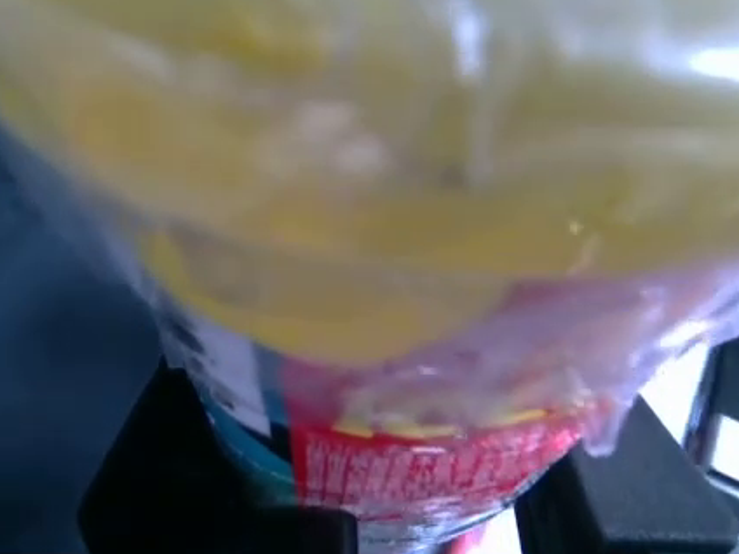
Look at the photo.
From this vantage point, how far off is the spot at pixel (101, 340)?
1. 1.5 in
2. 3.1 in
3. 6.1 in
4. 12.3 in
4
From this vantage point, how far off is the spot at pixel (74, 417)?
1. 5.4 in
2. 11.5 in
2
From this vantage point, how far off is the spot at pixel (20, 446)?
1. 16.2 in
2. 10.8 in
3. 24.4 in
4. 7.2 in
2
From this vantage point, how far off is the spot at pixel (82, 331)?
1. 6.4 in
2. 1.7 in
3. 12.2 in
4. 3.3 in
3
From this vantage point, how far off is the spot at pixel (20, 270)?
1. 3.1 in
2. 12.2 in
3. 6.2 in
2
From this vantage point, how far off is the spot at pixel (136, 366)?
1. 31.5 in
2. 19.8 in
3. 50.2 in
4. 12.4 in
4
